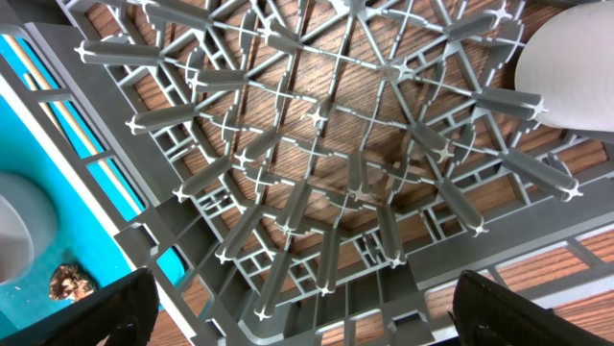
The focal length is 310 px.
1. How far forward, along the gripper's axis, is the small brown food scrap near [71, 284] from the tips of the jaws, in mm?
185
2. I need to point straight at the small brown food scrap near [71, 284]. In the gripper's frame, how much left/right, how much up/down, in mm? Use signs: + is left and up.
[259, -185]
